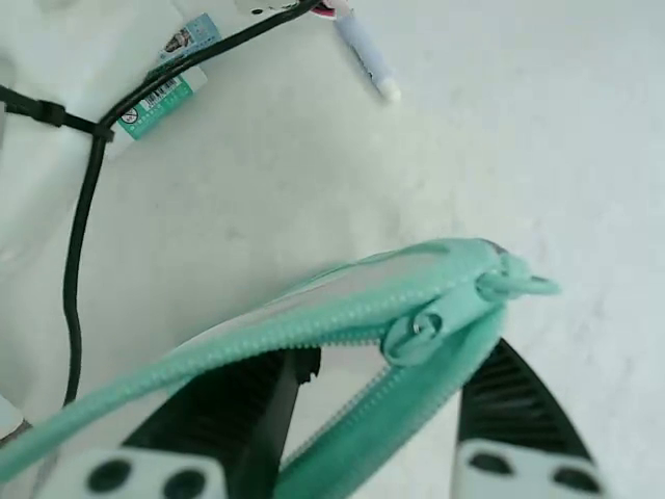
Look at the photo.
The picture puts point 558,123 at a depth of 0.301 meters.
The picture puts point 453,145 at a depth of 0.297 meters.
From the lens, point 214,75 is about 0.293 meters away.
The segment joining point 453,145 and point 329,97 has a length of 0.084 meters.
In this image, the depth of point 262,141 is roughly 0.292 meters.
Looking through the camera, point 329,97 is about 0.296 meters away.
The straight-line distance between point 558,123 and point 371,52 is 0.127 meters.
